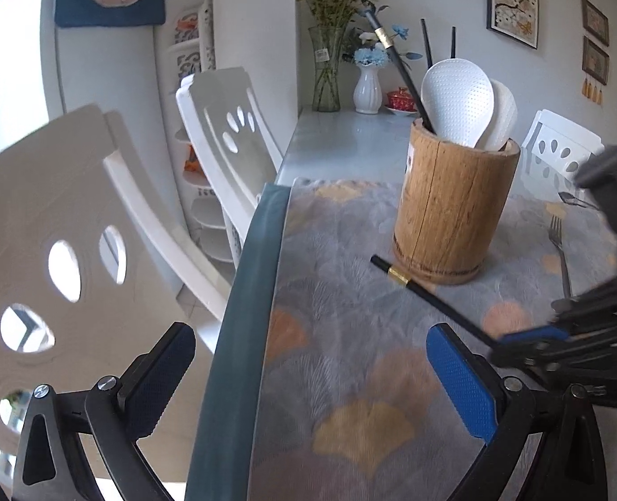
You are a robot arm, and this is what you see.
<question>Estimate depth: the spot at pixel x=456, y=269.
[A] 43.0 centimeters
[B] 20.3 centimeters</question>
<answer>[B]</answer>
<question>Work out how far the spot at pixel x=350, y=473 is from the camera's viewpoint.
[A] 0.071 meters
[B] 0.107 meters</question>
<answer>[B]</answer>
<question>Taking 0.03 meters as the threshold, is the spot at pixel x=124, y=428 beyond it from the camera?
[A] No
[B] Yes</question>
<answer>[B]</answer>
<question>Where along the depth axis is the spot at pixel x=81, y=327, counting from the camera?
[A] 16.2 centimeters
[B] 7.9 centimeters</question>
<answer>[A]</answer>
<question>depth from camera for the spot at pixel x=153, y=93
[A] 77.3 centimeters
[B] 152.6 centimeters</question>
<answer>[A]</answer>
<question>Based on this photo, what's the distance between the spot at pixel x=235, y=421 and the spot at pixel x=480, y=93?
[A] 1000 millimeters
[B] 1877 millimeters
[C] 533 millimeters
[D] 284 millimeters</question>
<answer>[D]</answer>
